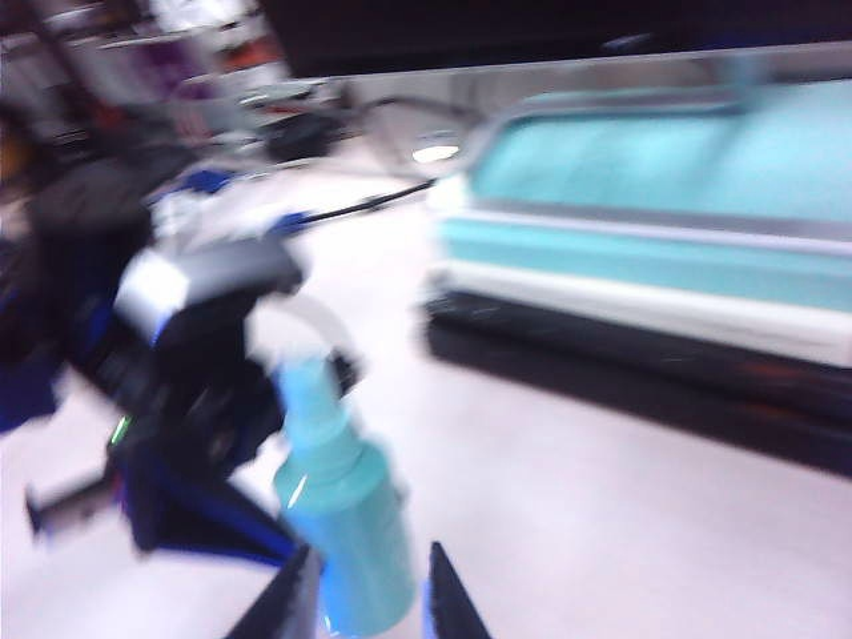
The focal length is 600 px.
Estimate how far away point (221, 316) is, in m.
0.247
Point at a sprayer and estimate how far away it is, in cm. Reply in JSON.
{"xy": [349, 519], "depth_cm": 22.5}
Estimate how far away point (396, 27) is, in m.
0.384
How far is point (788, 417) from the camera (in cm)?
31.9
